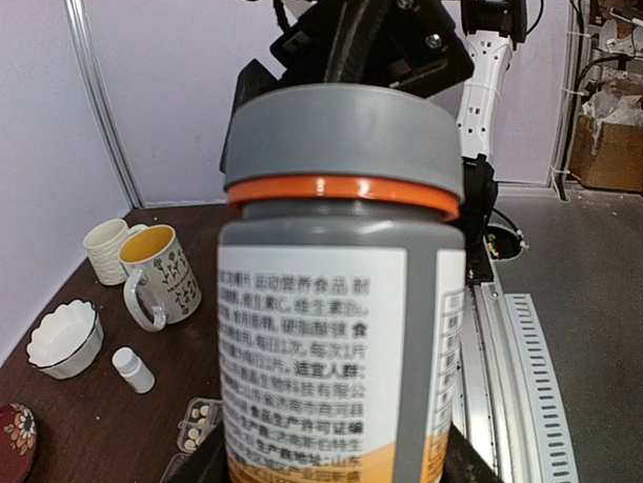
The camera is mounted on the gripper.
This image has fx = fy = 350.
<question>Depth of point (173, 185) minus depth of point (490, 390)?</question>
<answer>0.505 m.</answer>
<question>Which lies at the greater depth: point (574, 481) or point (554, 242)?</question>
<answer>Point (554, 242).</answer>
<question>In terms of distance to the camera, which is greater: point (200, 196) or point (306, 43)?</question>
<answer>Point (200, 196).</answer>
